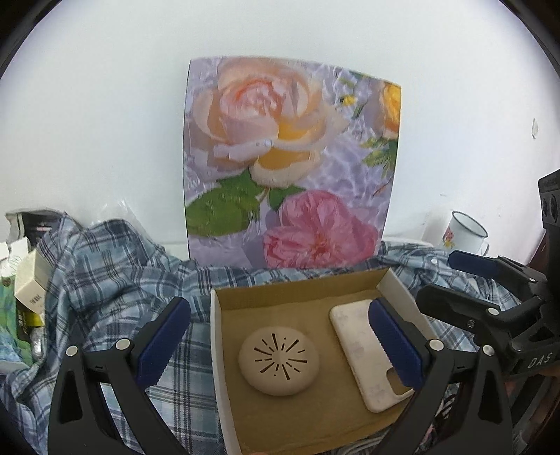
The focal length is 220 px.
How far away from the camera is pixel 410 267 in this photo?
30.5cm

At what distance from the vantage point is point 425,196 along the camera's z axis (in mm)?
383

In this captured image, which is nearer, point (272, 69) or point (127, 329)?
point (127, 329)

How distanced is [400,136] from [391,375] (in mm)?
356

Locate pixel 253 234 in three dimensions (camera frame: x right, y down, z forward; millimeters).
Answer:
(-36, -1, 287)

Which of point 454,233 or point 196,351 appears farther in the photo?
point 454,233

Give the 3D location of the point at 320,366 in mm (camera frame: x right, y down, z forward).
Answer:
(42, 137, 192)

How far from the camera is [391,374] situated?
6.89 inches

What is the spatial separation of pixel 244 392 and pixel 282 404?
3.7 centimetres

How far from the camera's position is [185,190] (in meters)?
0.254

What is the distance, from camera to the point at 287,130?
238 millimetres

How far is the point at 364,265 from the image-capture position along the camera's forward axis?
12.41 inches

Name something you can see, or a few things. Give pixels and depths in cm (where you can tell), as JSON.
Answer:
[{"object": "blue plaid shirt", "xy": [105, 273], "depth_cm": 20.2}, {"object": "white enamel mug", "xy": [466, 233]}, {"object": "shallow cardboard box", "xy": [218, 336], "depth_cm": 18.6}, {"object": "beige soft phone case", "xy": [364, 347], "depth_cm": 20.3}]

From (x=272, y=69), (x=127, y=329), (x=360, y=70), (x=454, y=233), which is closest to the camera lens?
(x=127, y=329)

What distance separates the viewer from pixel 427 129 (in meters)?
0.294

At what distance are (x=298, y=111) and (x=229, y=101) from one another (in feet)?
0.276

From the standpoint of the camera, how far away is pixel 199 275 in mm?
257

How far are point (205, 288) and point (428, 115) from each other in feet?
1.517
